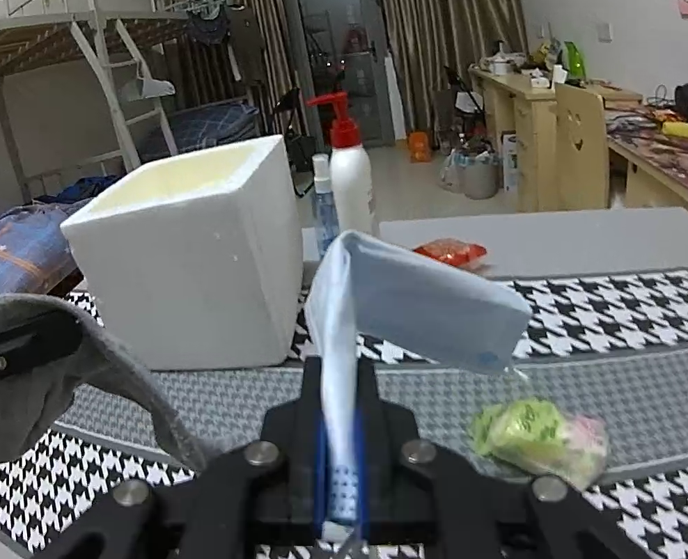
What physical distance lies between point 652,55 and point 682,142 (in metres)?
0.881

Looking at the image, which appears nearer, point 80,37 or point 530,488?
point 530,488

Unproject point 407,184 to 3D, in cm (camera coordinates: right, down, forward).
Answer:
(44.4, -66.7, 292.9)

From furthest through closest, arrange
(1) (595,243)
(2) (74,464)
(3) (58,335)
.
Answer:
(1) (595,243) > (2) (74,464) > (3) (58,335)

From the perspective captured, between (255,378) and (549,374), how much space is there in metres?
0.238

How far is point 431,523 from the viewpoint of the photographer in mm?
66

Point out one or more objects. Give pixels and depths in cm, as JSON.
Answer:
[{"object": "light blue face mask", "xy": [407, 303], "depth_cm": 14.4}]

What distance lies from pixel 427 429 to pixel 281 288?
0.563 feet

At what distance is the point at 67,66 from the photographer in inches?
93.64

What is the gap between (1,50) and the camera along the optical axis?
4.376ft

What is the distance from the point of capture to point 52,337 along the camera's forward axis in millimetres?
137

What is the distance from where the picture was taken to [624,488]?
0.643 feet

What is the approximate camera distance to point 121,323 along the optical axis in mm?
344

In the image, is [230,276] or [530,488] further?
[230,276]

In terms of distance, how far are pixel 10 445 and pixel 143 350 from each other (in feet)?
0.775

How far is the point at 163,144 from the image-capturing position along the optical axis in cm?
300.7

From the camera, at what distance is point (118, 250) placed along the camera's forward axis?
0.305m

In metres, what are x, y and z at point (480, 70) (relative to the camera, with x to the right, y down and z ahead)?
(1.025, -1.545, 2.798)
